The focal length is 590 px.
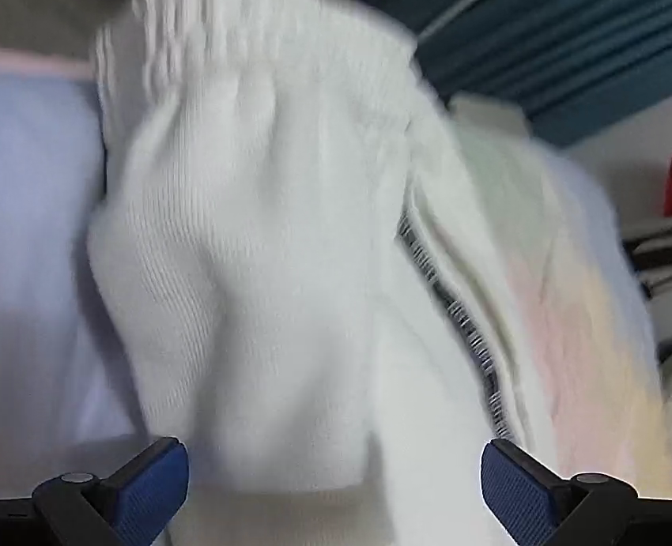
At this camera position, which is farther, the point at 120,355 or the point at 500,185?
the point at 500,185

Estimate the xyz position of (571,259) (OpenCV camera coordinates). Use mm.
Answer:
(224, -14, 529)

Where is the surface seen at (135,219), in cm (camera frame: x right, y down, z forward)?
(-5.1, -1.4, 14.3)

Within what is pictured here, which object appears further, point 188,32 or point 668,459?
point 668,459

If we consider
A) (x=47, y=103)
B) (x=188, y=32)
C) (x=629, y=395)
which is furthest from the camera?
(x=629, y=395)

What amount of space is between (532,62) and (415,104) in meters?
1.609

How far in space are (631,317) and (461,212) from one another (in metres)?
0.408

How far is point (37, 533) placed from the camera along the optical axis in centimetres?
8.0

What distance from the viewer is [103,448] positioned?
6.17 inches

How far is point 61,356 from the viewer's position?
157 millimetres

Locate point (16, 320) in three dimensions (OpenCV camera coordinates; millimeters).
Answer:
(-91, 13, 150)

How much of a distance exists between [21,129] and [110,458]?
0.110m

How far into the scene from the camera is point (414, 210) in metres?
0.308

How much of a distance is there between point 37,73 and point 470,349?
9.47 inches

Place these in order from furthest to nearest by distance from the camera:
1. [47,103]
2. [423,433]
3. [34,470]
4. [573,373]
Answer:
1. [573,373]
2. [423,433]
3. [47,103]
4. [34,470]

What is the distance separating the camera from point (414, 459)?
22.2 cm

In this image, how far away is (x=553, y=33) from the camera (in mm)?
1644

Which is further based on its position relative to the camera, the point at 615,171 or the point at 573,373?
the point at 615,171

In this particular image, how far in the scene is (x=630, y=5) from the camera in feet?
4.870

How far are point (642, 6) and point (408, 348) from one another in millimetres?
1713

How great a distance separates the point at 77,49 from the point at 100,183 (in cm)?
99.3

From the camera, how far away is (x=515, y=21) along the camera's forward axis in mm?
1687

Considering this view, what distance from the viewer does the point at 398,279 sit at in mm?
275
